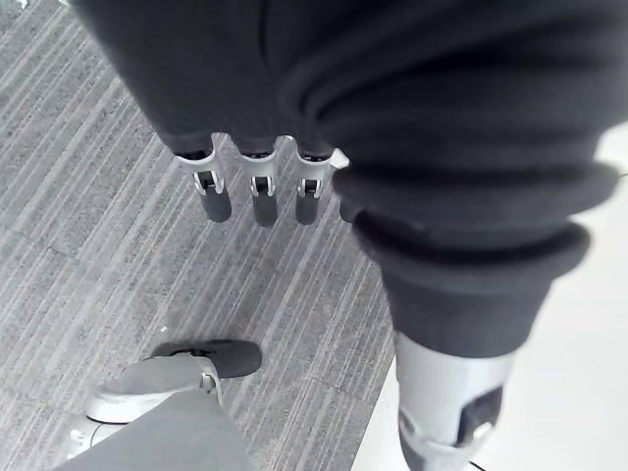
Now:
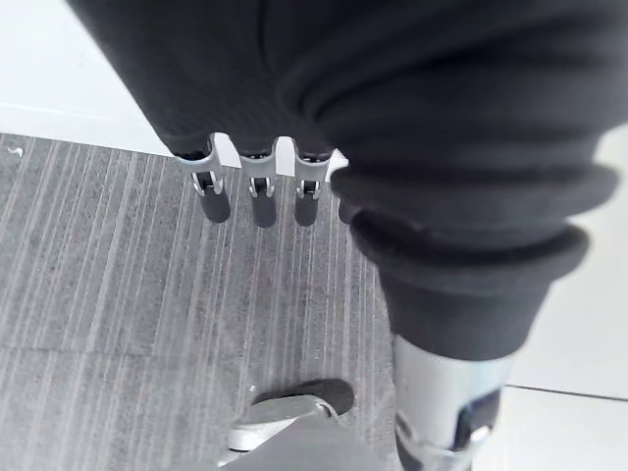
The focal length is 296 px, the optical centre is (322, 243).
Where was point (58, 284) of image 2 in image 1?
[9, 151]
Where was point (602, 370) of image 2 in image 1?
[503, 447]
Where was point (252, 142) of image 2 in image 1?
on the gripper
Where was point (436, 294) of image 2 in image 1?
on the gripper
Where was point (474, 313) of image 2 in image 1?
on the gripper
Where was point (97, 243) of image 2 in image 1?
[63, 126]
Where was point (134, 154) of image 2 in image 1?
hidden
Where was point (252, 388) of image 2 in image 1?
[164, 329]
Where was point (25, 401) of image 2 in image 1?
out of view
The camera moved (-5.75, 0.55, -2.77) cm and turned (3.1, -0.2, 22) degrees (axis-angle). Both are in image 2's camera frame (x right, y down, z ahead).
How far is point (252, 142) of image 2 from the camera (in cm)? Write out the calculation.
In image 1: it moves with the camera, so can't triangulate
Estimated depth ≈ 13.1 cm
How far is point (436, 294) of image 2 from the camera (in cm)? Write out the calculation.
In image 1: it moves with the camera, so can't triangulate
Estimated depth ≈ 5.8 cm
